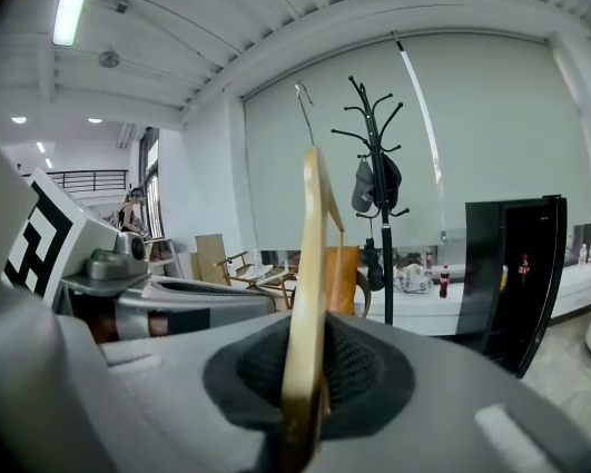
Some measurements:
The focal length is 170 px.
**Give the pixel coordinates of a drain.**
I can't find the drain in this picture.

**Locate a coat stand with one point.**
column 380, row 200

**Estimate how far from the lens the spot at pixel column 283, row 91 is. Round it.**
139cm

